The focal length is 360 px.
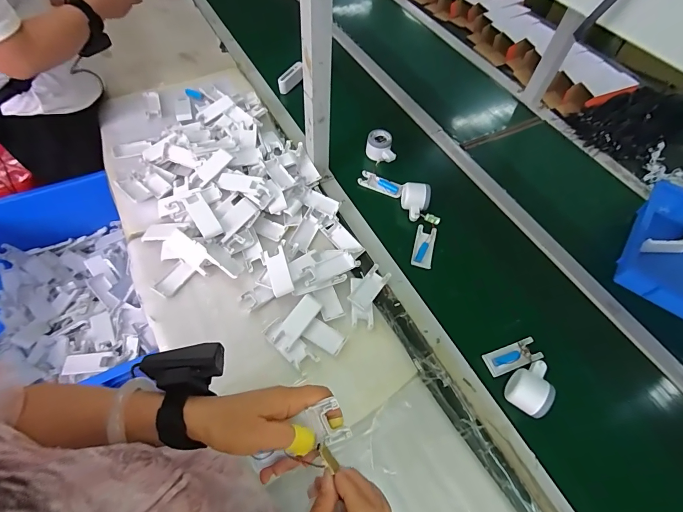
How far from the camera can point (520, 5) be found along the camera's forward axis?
124.0 centimetres

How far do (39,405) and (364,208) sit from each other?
2.072 ft

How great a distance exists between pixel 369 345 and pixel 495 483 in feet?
0.87

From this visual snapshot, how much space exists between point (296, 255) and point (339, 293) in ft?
0.37

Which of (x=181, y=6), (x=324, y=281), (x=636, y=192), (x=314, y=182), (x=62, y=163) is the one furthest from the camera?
(x=181, y=6)

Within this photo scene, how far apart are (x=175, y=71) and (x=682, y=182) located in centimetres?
135.7

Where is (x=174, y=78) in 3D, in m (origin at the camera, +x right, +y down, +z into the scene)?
(-0.481, -0.511, 1.024)

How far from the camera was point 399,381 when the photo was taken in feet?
1.89

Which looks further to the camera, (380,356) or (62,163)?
(62,163)

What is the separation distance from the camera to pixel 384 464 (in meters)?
0.53

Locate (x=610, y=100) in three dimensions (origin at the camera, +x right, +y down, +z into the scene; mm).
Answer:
(754, -436, 996)

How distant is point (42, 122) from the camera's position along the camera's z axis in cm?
94.0

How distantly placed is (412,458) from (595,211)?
72.7 cm

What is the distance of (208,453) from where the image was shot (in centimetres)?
41.2

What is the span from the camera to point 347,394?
55.9 centimetres

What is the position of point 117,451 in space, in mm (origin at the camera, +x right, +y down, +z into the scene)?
(-178, 156, 283)

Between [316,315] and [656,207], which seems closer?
[316,315]

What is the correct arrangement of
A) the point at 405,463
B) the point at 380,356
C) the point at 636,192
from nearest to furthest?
the point at 405,463, the point at 380,356, the point at 636,192

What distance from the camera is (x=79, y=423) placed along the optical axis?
0.31 metres

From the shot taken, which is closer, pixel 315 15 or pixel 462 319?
pixel 315 15

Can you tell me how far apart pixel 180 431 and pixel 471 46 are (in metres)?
1.36

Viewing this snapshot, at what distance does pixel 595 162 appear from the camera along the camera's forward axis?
92.0cm

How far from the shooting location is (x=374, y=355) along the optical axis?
589 mm
